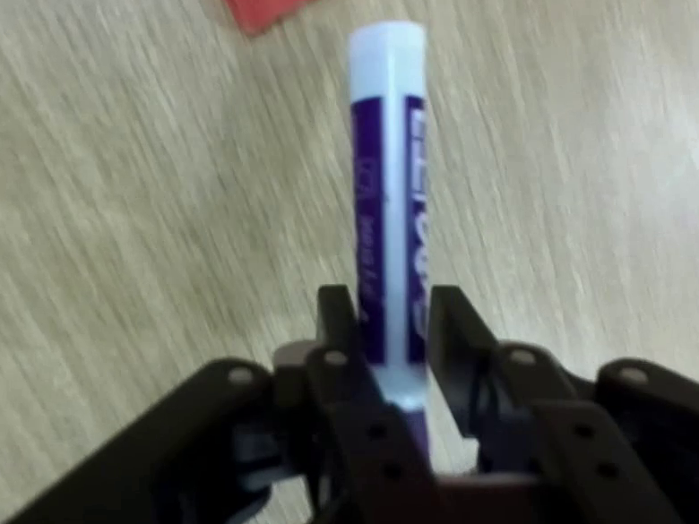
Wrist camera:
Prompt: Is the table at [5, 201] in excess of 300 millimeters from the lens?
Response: no

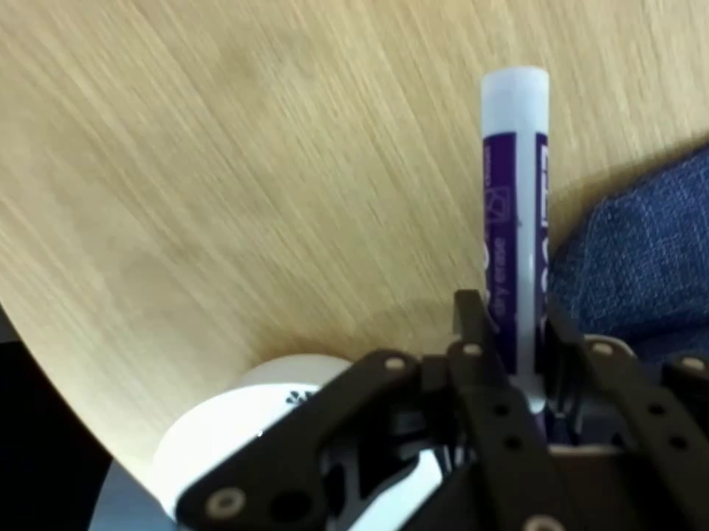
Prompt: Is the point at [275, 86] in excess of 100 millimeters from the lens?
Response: yes

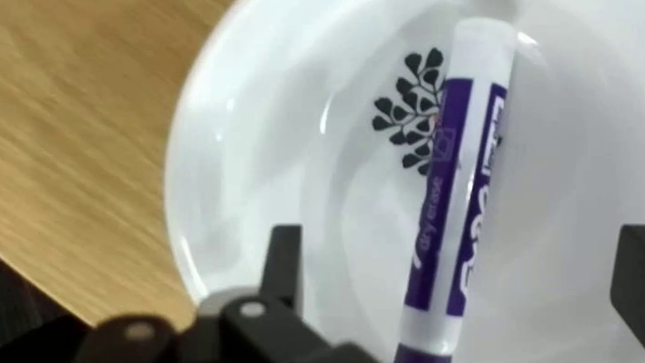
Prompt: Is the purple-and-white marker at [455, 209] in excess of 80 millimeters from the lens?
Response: yes

